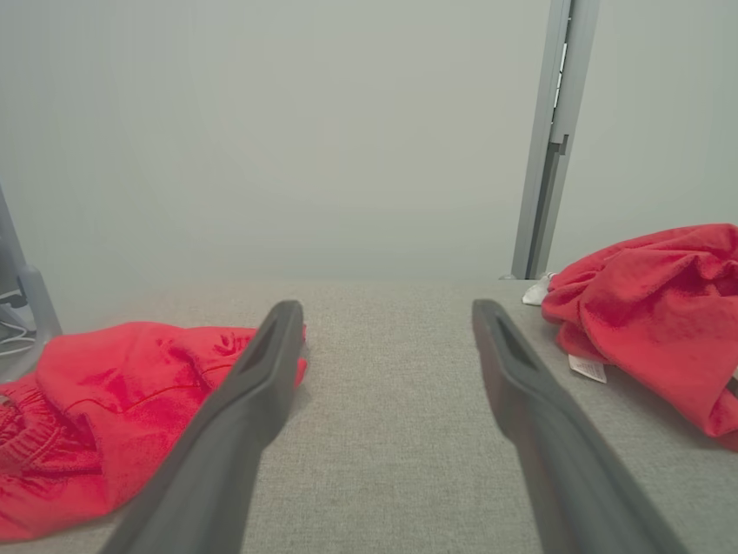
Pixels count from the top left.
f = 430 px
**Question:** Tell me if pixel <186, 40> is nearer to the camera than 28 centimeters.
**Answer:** no

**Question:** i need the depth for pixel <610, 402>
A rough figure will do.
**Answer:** 29 centimeters

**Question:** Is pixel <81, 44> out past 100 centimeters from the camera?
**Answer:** no

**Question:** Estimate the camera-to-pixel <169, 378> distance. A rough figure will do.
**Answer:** 27 centimeters

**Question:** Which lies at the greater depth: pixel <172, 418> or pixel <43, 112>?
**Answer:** pixel <43, 112>

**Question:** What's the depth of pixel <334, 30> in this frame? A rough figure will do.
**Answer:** 67 centimeters

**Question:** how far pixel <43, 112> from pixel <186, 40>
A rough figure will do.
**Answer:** 29 centimeters

